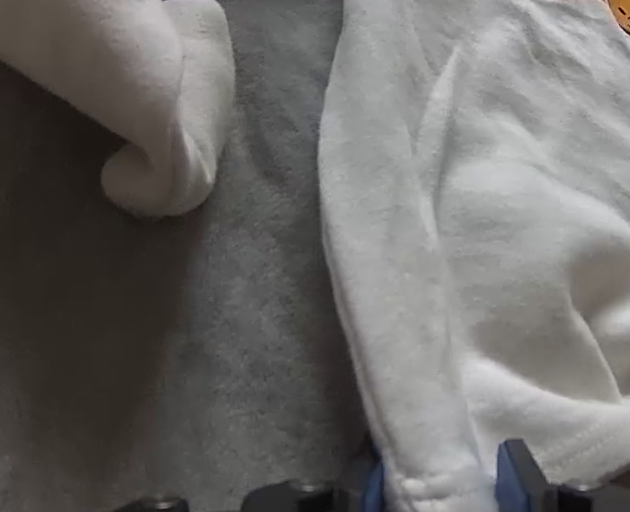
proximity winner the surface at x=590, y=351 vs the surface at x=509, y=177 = surface at x=590, y=351
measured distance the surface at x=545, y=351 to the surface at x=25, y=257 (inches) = 6
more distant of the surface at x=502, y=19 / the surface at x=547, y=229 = surface at x=502, y=19
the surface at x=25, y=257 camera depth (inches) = 6
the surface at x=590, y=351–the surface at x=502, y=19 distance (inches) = 6
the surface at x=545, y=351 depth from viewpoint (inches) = 7
